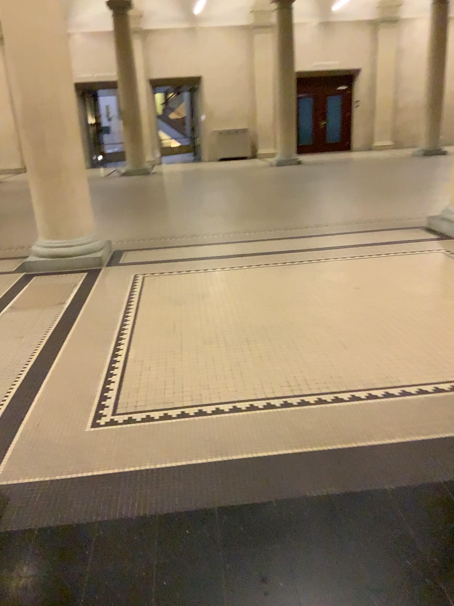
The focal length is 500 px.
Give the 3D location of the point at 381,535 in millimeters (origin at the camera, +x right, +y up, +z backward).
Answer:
(483, -744, -1570)

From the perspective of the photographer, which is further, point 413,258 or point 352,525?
point 413,258

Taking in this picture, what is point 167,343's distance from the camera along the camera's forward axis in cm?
306

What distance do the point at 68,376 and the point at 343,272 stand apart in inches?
98.5

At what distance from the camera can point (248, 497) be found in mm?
1771

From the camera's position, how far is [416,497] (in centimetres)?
173

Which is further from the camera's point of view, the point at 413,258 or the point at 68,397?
the point at 413,258

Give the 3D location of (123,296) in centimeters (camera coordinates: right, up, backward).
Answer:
(-82, 0, -398)

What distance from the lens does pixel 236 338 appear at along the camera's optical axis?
10.1 ft

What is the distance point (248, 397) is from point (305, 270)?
2.22m

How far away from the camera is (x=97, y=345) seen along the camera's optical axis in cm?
308

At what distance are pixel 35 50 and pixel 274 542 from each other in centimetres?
432

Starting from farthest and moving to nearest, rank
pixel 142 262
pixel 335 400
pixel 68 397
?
1. pixel 142 262
2. pixel 68 397
3. pixel 335 400

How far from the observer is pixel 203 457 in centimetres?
201

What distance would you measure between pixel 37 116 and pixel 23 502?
367 centimetres

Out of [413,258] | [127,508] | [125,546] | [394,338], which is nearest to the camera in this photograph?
[125,546]

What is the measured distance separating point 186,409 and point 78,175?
304cm

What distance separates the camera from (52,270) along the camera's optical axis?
4.75 m

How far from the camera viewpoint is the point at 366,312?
3.37 m

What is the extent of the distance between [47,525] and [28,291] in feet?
9.23

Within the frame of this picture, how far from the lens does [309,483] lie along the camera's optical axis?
1.80 m

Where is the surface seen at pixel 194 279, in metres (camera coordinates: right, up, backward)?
(-0.27, 0.14, -4.29)

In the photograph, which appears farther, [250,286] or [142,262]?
[142,262]
